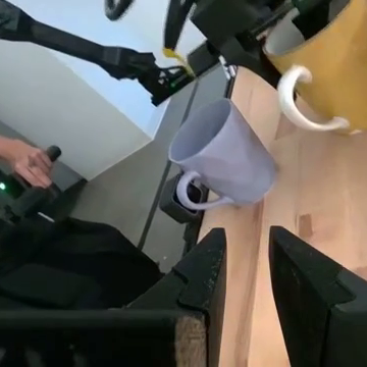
Of the point at (281, 147) and the point at (271, 300), the camera is closer to the point at (271, 300).
The distance between the lens and the yellow mug at (348, 61) is 25.5 cm.
Depth comparison of the point at (77, 126) and the point at (311, 293): the farther is the point at (77, 126).
The straight-line distance between the point at (281, 147) and the yellow mug at (348, 61) is 15.2 cm.
Depth-wise, the point at (154, 48) exceeds the point at (315, 43) by 293.1 cm.
